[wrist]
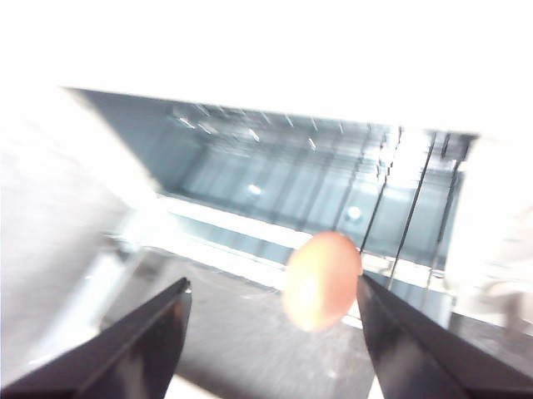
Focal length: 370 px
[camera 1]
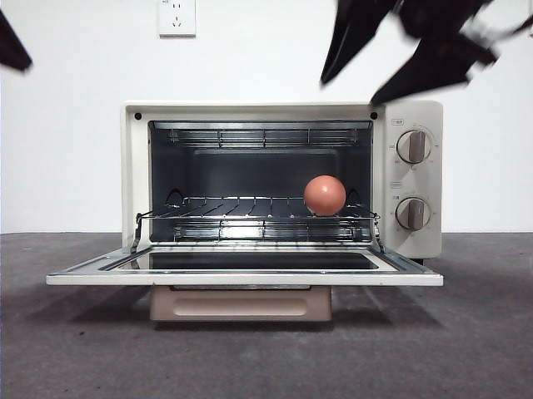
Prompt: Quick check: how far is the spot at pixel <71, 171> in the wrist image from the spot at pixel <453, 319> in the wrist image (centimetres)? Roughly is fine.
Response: In the real scene, the spot at pixel <71, 171> in the wrist image and the spot at pixel <453, 319> in the wrist image are separated by 47 centimetres, point to point.

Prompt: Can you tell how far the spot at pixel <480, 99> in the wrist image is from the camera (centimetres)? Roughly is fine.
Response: Relative to the camera, the spot at pixel <480, 99> in the wrist image sits at a depth of 12 centimetres.

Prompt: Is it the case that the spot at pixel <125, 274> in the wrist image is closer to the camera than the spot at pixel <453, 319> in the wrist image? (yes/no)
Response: no

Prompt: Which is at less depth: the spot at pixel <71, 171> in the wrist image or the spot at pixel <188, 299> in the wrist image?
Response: Of the two, the spot at pixel <71, 171> in the wrist image and the spot at pixel <188, 299> in the wrist image, the one nearest the camera is the spot at pixel <188, 299> in the wrist image.

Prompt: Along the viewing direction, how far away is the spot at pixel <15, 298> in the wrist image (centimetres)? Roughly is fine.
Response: The range from the camera to the spot at pixel <15, 298> in the wrist image is 39 centimetres.

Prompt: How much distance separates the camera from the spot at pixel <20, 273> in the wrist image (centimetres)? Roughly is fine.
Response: Looking through the camera, the spot at pixel <20, 273> in the wrist image is about 41 centimetres away.

